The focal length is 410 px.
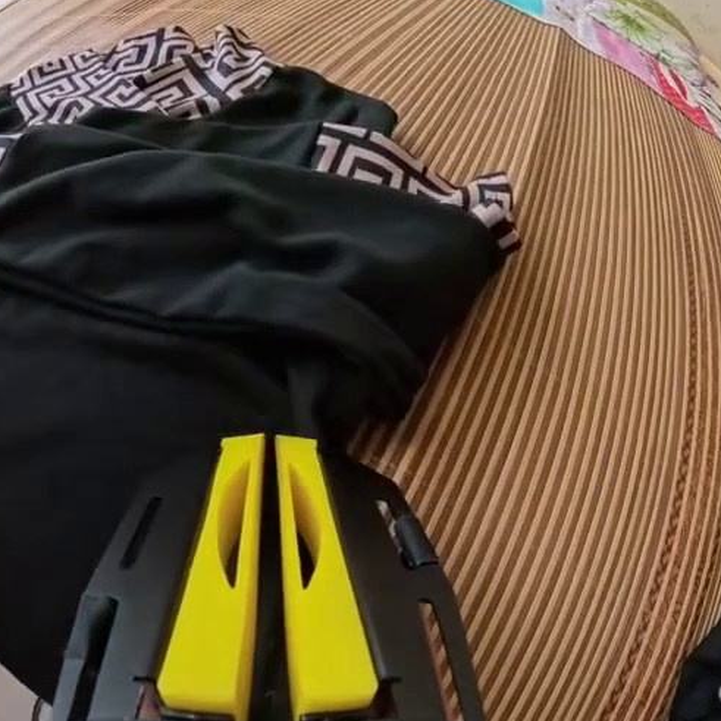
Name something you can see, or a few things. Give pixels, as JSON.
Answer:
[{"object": "shirt", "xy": [147, 292]}]

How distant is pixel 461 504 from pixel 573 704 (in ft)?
0.371

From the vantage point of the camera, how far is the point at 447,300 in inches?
6.86

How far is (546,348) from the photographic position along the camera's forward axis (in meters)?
0.212

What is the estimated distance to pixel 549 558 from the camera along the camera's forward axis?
0.541ft

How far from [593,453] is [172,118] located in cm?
29.2

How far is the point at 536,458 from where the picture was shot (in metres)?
0.184

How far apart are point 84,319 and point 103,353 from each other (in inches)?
0.78

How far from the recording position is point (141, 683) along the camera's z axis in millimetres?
44

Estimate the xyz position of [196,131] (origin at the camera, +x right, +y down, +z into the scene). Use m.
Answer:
(-0.086, -0.138, 0.214)

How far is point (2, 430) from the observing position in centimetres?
12.6

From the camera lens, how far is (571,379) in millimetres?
207

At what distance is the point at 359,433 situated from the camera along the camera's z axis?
0.171 metres

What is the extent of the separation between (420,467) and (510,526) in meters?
0.048

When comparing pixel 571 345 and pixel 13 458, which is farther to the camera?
pixel 571 345

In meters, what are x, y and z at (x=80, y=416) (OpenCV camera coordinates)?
(-0.108, 0.018, 0.135)

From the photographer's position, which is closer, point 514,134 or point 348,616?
point 348,616
